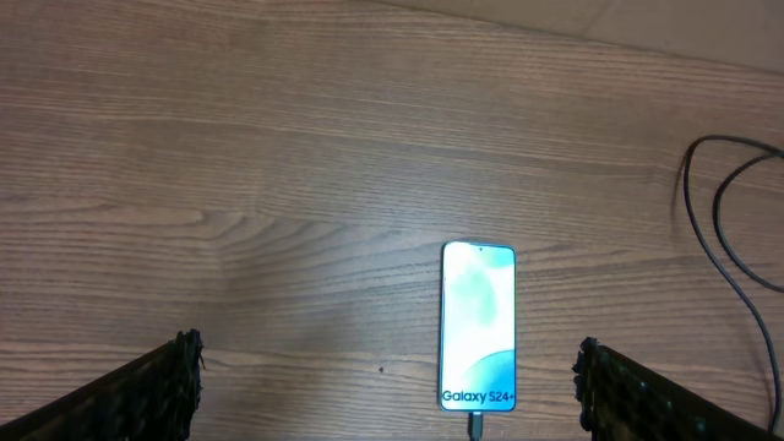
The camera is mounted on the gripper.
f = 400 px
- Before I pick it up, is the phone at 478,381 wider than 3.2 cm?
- yes
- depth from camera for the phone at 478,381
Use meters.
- Maybe 0.372 m.
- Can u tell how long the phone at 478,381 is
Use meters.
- Best guess, 0.157 m.
